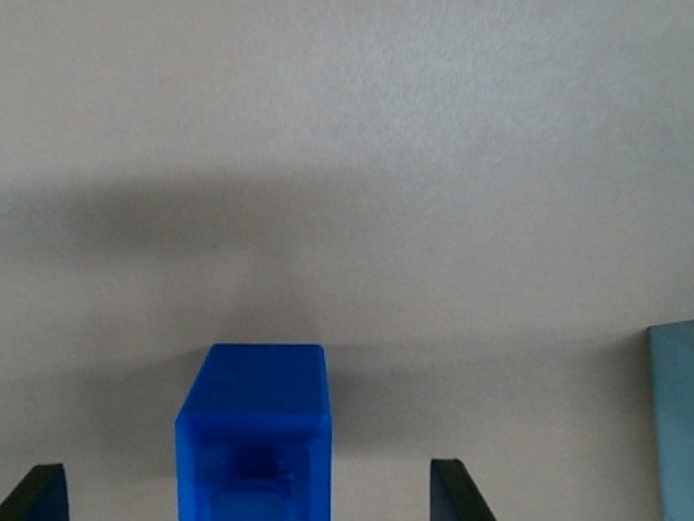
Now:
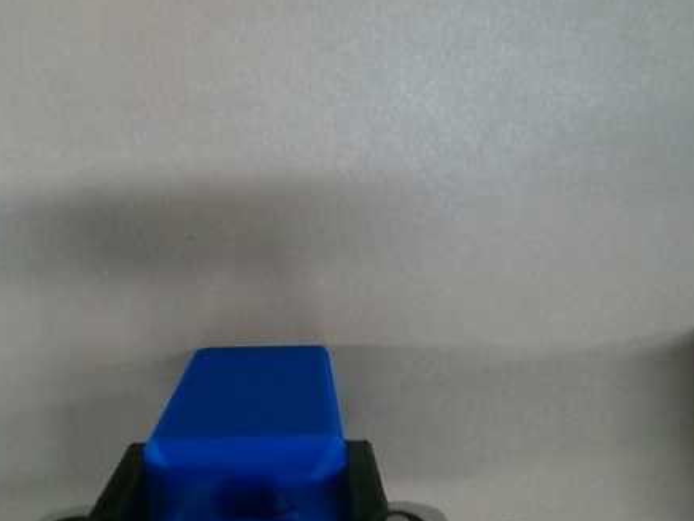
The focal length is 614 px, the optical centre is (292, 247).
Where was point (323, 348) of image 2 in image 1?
[320, 347]
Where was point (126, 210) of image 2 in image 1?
[158, 220]
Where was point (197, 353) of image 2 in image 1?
[214, 346]
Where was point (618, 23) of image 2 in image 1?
[580, 71]
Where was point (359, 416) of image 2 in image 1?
[354, 400]
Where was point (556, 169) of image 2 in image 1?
[525, 193]
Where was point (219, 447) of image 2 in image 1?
[243, 418]
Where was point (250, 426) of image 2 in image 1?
[266, 403]
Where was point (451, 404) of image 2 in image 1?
[432, 391]
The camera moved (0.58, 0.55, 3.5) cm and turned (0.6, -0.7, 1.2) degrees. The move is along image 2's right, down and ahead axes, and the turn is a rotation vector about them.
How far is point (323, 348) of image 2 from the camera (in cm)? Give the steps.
In image 1: (320, 347)
Lens distortion: small
With the camera's turn undone = (320, 347) rotated by (-0.6, 0.7, -1.2) degrees = (330, 353)
Shift in x = 330 - 323 = 7 px, too small to triangulate
Estimated depth ≈ 20.3 cm
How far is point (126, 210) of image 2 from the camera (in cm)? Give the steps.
In image 1: (158, 220)
Lens distortion: small
With the camera's turn undone = (158, 220) rotated by (-0.6, 0.7, -1.2) degrees = (165, 229)
Shift in x = 165 - 126 = 39 px
Pixels from centre = 165 - 292 = -127 px
Depth = (focal length × move right - pixels from centre × move ahead) / shift = (614 × 0.58 - (-127) × 3.5) / 39 = (356.12 - (-444.5)) / 39 = 800.62 / 39 = 20.5 cm
